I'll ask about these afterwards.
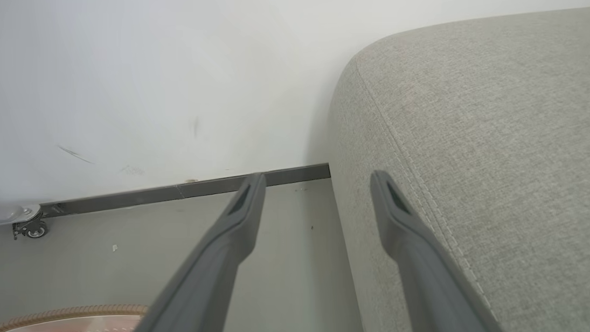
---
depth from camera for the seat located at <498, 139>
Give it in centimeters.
16.2 cm
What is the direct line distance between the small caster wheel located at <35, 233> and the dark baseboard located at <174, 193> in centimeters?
33.5 cm
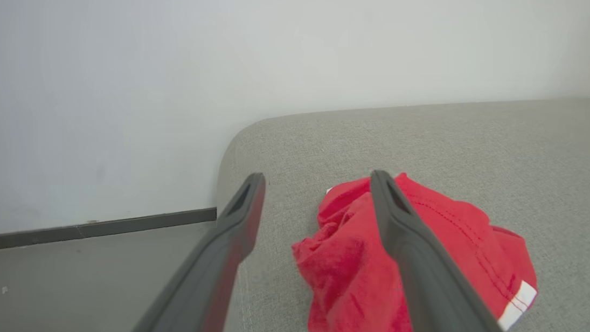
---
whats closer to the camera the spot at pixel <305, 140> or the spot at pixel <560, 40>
the spot at pixel <305, 140>
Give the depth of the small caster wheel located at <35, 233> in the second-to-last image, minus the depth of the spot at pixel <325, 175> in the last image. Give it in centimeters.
33.0 cm
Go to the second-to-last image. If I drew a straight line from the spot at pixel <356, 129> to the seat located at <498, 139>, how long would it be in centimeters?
12.5 cm
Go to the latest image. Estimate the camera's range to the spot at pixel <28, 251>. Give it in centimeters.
58.1 cm
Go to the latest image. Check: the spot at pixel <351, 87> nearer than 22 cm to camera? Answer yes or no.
no
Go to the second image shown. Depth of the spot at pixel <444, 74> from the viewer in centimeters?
50.8 cm
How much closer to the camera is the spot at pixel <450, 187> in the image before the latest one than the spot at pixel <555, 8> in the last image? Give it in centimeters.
28.2 cm
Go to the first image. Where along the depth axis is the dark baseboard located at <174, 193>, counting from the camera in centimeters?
63.3 cm
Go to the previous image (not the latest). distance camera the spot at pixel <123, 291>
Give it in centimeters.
50.1 cm
